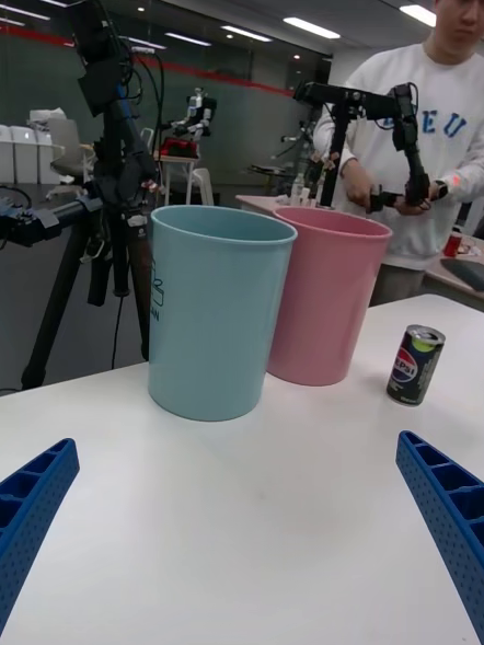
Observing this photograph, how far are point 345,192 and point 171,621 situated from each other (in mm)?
1127

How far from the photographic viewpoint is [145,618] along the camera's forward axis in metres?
0.284

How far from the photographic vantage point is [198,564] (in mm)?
326

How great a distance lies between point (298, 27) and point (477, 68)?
15.280 ft

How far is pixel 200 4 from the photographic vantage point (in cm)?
448.8

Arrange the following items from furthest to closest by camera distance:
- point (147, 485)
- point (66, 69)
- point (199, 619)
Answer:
1. point (66, 69)
2. point (147, 485)
3. point (199, 619)

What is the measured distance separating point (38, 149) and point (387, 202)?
3714mm

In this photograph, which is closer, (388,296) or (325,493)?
(325,493)

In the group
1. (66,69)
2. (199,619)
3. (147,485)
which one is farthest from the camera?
(66,69)

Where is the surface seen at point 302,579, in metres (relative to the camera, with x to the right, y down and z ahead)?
(0.047, 0.200, 0.329)

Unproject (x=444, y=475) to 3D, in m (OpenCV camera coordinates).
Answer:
(0.063, 0.048, 0.134)

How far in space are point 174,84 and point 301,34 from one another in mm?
1603

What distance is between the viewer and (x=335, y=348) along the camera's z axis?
0.573 metres

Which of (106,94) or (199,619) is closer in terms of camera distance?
(199,619)

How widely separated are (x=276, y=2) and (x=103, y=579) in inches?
216.84

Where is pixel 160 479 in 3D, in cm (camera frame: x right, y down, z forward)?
(-7.6, 14.6, 39.7)

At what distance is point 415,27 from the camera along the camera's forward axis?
4.552 meters

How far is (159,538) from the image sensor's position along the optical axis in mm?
341

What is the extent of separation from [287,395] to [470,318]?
2.046 ft

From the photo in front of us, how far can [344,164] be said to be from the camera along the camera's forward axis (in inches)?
46.90

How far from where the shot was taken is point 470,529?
0.357ft

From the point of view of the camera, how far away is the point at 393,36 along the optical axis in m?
4.718

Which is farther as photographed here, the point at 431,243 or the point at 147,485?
the point at 431,243
